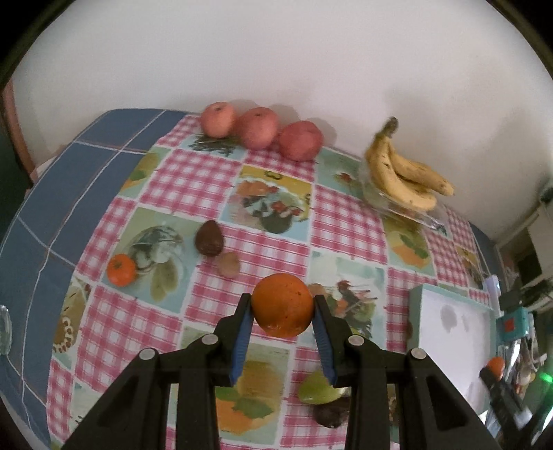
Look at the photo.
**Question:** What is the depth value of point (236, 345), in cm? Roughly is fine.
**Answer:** Point (236, 345) sits about 8cm away.

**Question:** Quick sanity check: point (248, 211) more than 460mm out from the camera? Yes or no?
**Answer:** No.

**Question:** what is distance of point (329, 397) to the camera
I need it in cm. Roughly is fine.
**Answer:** Point (329, 397) sits about 16cm away.

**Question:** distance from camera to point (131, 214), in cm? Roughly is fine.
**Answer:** 23cm.

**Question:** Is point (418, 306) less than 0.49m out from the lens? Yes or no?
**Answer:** Yes.

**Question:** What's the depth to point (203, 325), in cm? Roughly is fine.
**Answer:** Close to 20cm.

